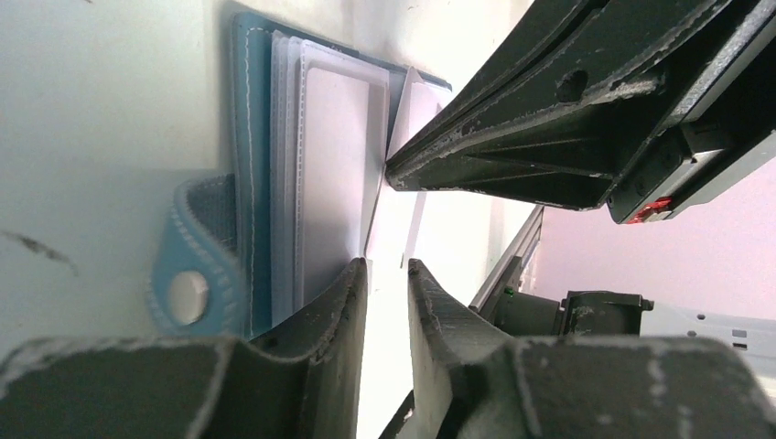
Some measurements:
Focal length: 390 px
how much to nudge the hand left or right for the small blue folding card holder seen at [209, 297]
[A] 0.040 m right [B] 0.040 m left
B
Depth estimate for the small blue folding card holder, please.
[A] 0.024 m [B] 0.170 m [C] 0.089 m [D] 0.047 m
C
